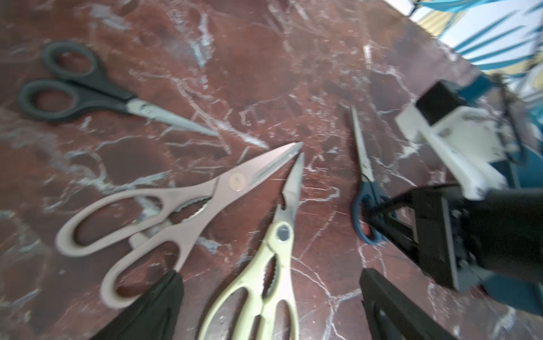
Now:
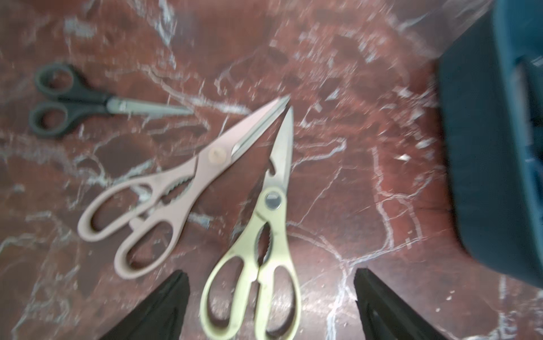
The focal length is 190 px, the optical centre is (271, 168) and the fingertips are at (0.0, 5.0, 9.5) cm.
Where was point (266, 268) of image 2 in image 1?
[270, 302]
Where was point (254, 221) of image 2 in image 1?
[264, 252]
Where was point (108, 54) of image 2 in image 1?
[137, 53]
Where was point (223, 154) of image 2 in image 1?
[243, 182]
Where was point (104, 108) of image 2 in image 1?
[124, 106]
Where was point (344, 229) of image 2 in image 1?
[334, 267]
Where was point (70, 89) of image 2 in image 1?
[86, 76]
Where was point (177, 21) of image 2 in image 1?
[214, 49]
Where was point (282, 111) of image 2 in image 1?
[295, 153]
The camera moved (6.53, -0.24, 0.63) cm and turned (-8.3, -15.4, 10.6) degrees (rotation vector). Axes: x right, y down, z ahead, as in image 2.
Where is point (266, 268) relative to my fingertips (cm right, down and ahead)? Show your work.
Match in image 1: (270, 302)
Lens distortion: small
Without the rotation = (270, 302) rotated by (8.3, 15.4, -10.6) degrees = (342, 263)
Parallax in x = 342 - 266 = 76 px
Pixels from centre = 342 - 271 = 71 px
Depth = (focal length * move right - pixels from centre * move ahead) / parallax = (190 * 6.53 - 71 * 0.63) / 76 = (1240.7 - 44.73) / 76 = 1195.97 / 76 = 15.7 cm
Right of the camera ~ -0.4 cm
Down from the camera ~ 7.7 cm
From the fingertips = (right, down, depth) - fingertips = (-0.4, 7.7, 15.7) - (0.0, 5.0, 9.5) = (-0.4, 2.7, 6.2) cm
Would closing now pinch that exact spot? no
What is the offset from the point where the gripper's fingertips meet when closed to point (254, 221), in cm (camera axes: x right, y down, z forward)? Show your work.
Match in image 1: (264, 252)
Lens distortion: small
Without the rotation = (264, 252) rotated by (8.3, 15.4, -10.6) degrees = (328, 218)
Parallax in x = 328 - 254 = 74 px
Pixels from centre = 328 - 271 = 57 px
Depth = (focal length * move right - pixels from centre * move ahead) / parallax = (190 * 6.53 - 57 * 0.63) / 74 = (1240.7 - 35.91) / 74 = 1204.79 / 74 = 16.3 cm
Right of the camera ~ -1.4 cm
Down from the camera ~ 4.2 cm
From the fingertips = (right, down, depth) - fingertips = (-1.4, 4.2, 16.3) - (0.0, 5.0, 9.5) = (-1.4, -0.8, 6.8) cm
Would closing now pinch that exact spot? no
